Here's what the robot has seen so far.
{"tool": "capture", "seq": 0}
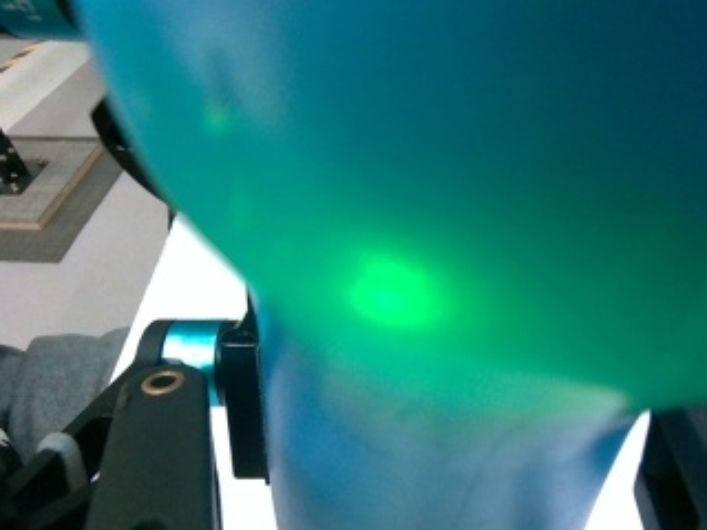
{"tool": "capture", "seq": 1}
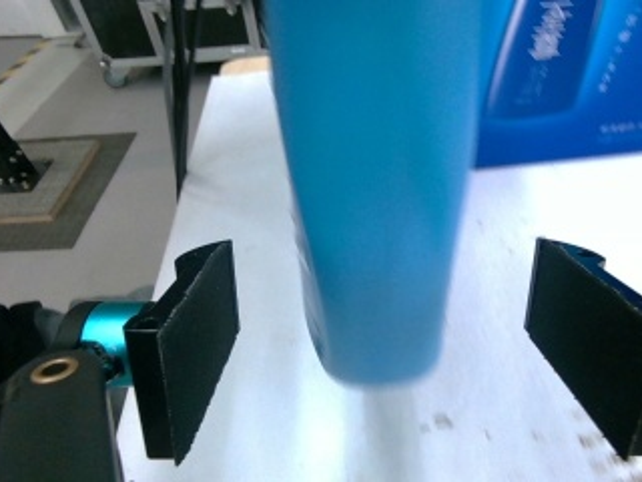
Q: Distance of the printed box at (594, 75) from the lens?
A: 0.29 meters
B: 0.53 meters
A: A
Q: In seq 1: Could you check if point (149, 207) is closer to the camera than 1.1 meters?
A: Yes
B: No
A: B
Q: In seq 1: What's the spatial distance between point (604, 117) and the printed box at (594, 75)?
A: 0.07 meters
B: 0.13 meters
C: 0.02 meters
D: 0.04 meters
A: D
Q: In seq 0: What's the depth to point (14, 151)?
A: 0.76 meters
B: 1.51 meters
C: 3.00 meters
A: B
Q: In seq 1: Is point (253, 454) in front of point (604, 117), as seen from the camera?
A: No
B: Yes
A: B
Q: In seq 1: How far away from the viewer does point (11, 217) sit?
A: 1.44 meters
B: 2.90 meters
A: A
